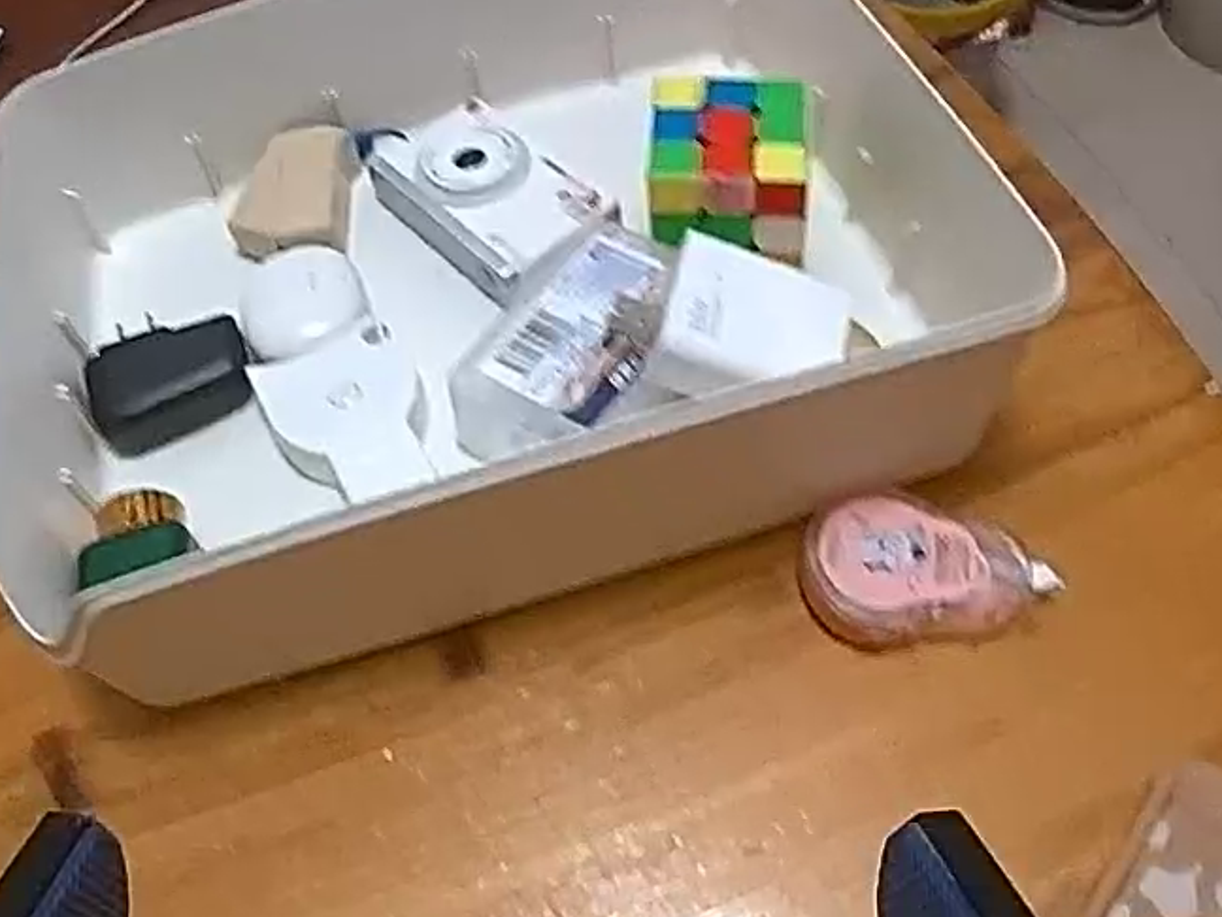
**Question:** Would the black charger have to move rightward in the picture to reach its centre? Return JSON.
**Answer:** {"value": "yes"}

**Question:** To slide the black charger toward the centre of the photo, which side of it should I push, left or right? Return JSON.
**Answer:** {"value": "left"}

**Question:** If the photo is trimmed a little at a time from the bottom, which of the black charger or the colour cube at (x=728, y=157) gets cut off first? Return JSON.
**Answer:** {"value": "the black charger"}

